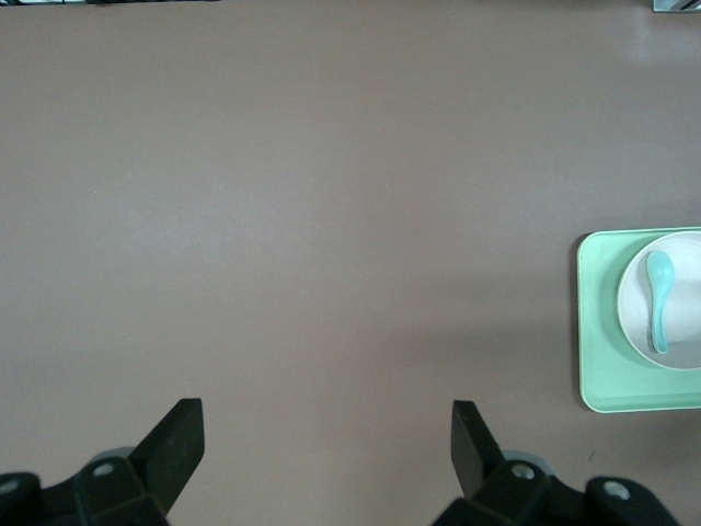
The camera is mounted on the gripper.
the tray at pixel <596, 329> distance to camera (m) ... 0.62
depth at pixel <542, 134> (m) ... 0.60
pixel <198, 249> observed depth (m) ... 0.60
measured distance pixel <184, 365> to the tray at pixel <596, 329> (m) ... 0.60
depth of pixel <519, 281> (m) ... 0.61
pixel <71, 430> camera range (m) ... 0.62
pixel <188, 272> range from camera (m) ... 0.61
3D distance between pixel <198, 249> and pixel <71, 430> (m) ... 0.33
